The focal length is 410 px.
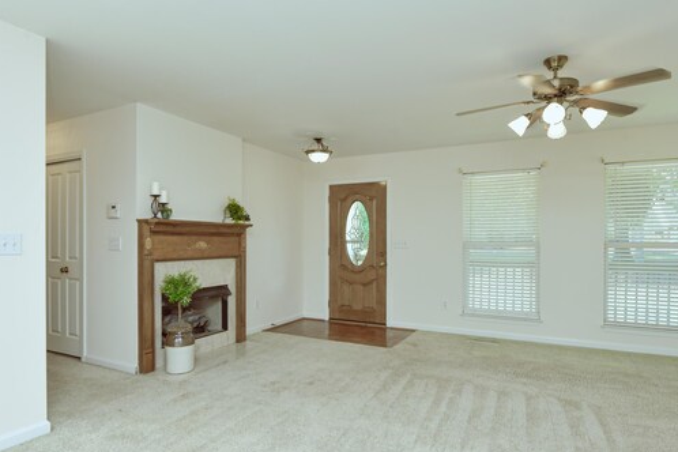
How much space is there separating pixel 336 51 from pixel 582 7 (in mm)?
1420

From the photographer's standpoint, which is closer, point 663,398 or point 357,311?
point 663,398

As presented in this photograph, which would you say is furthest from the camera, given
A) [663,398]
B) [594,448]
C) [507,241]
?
[507,241]

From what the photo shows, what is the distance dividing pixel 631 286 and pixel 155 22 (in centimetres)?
526

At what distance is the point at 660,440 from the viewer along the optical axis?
2514 mm

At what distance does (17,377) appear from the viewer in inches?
97.0

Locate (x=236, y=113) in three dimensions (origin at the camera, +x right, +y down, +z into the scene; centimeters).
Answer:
(-102, -110, 416)

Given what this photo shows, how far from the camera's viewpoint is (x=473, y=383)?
3.54 m

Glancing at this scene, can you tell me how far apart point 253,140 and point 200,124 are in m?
0.85

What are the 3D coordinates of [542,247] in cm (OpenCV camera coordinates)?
(251, 27, 510)

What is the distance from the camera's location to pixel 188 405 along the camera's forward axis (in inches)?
119

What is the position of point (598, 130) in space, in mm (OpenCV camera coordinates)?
(2987, -1095, 4835)

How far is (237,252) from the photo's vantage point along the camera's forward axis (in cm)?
491

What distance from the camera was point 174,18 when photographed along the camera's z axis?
7.94 feet

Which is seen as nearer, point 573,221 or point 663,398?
point 663,398

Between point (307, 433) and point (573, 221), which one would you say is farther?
point (573, 221)

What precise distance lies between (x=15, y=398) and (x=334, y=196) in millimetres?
4625

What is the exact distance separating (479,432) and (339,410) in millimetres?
963

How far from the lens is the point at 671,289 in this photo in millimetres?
4517

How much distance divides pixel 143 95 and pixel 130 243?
1322mm

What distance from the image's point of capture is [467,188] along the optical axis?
18.2ft

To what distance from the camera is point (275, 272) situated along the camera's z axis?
5948 millimetres

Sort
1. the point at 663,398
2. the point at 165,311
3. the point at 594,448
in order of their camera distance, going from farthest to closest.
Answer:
the point at 165,311, the point at 663,398, the point at 594,448
